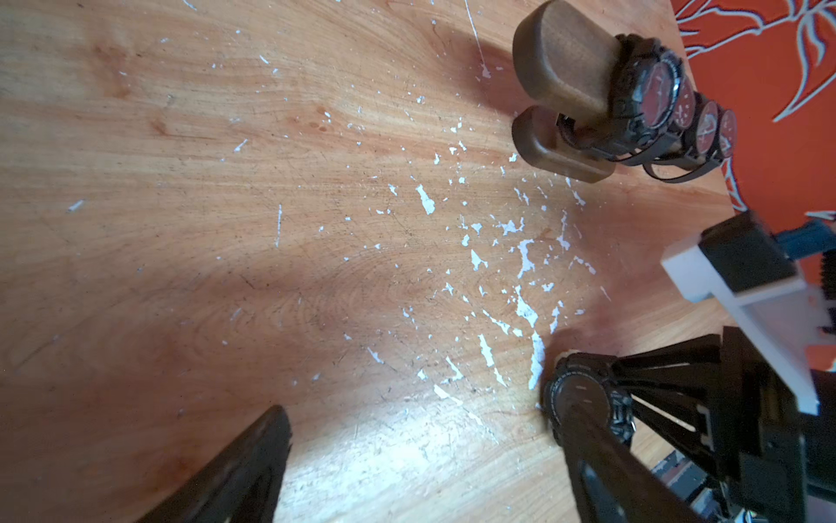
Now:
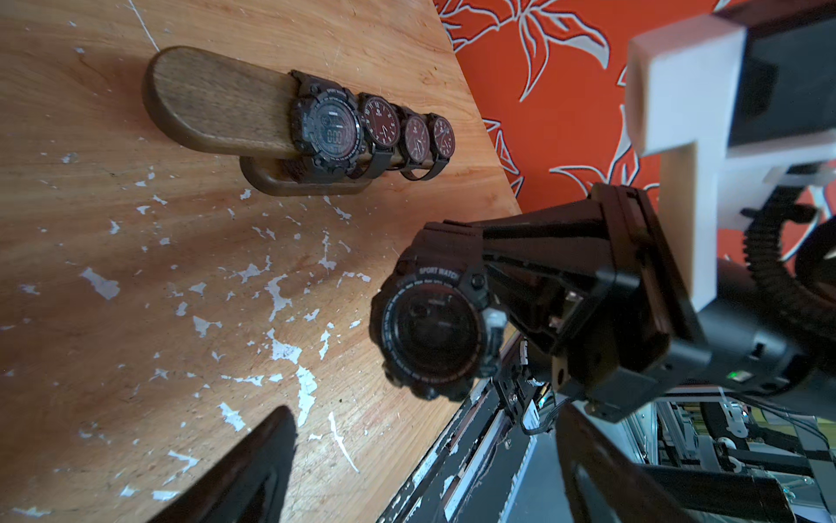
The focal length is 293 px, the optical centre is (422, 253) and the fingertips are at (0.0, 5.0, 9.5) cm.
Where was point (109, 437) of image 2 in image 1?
[417, 324]
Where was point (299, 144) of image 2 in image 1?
[621, 104]
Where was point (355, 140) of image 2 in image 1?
[666, 111]
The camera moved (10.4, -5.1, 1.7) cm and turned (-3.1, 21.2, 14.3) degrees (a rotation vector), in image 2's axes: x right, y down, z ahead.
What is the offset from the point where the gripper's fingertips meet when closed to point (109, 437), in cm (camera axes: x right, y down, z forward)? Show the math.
In image 1: (417, 324)
Lens distortion: small
With the camera's turn undone = (417, 324) rotated by (3.1, -21.2, -14.3) degrees = (322, 325)
Disparity in x = 322 - 109 = 213 px
Pixels from centre = 322 - 422 = -100 px
Depth = (focal length × move right - pixels from centre × move ahead) / disparity = (293 × 10.4 - (-100) × 1.7) / 213 = (3047.2 - (-170)) / 213 = 3217.2 / 213 = 15.1 cm
Right of the camera ≈ -16.2 cm
Down from the camera ≈ 8.9 cm
From the fingertips = (right, down, depth) - fingertips = (-16.2, 8.9, 15.1) - (0.0, 5.0, 9.5) = (-16.2, 3.9, 5.6) cm
Between the fingers? no
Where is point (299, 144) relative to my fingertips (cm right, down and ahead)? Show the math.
In image 1: (621, 104)
Lens distortion: small
With the camera's turn undone = (621, 104) rotated by (3.1, -21.2, -14.3) degrees = (456, 78)
Disparity in x = 456 - 299 = 157 px
Pixels from centre = 456 - 422 = 34 px
Depth = (focal length × move right - pixels from centre × move ahead) / disparity = (293 × 10.4 - 34 × 1.7) / 157 = (3047.2 - 57.8) / 157 = 2989.4 / 157 = 19.0 cm
Right of the camera ≈ -8.0 cm
Down from the camera ≈ -6.6 cm
From the fingertips = (right, down, depth) - fingertips = (-8.0, -6.6, 19.0) - (0.0, 5.0, 9.5) = (-8.0, -11.6, 9.5) cm
Between the fingers? no
